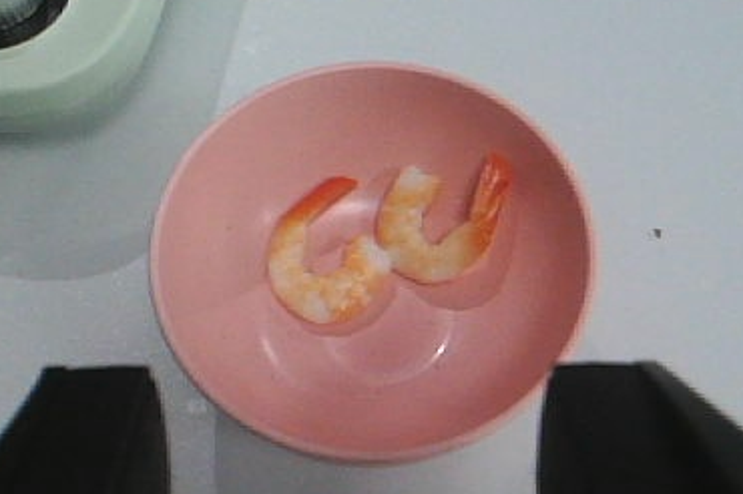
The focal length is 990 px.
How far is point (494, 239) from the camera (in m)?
0.336
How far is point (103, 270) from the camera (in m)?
0.364
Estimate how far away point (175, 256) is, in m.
0.307
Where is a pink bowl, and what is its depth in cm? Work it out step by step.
Position in the image: (408, 380)
Edges: (151, 263), (591, 263)
Apparent size = 591 - 151 = 440 px
Real size ~ 13.3 cm
Depth = focal length * real size / apparent size = 990 * 13.3 / 440 = 29.9 cm
